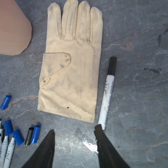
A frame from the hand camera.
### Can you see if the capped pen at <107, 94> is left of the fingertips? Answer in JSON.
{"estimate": false}

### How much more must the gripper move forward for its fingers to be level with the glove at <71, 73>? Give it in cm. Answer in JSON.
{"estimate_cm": 13.2}

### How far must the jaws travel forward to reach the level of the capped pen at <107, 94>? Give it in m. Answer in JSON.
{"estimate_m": 0.086}

